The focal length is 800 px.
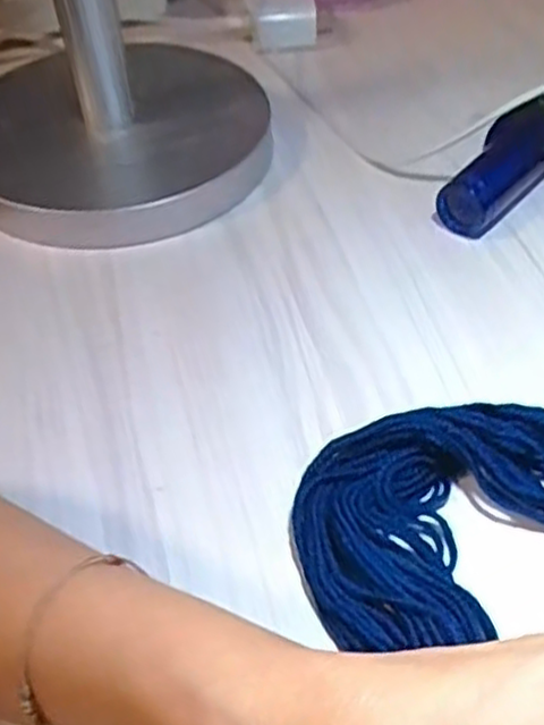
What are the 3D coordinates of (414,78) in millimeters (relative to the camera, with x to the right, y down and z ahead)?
(92, -181, 541)

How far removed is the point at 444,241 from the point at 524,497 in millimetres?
175

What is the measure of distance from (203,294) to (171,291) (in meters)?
0.018

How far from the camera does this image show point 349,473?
295mm

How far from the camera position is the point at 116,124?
460mm

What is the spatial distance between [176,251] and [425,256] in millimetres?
127

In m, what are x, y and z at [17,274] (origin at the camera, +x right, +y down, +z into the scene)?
(-0.126, -0.043, 0.412)

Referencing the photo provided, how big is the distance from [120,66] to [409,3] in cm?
26.6

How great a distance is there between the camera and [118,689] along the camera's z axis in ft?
0.578

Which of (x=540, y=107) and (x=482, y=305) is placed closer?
(x=482, y=305)

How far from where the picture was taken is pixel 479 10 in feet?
1.888

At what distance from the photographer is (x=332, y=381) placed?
0.359 meters

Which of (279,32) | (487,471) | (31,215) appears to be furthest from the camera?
(279,32)

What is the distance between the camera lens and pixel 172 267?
1.353 feet

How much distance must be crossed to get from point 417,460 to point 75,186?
0.230 metres

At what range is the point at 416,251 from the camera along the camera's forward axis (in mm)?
423

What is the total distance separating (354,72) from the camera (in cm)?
54.8

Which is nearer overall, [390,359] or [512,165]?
[390,359]

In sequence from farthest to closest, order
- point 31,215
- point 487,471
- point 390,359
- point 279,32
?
point 279,32
point 31,215
point 390,359
point 487,471

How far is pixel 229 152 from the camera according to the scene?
1.439ft

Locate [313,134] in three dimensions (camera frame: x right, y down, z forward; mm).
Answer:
(26, -135, 502)

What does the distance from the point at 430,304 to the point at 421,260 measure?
0.029 m

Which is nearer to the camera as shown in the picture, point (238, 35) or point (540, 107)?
point (540, 107)
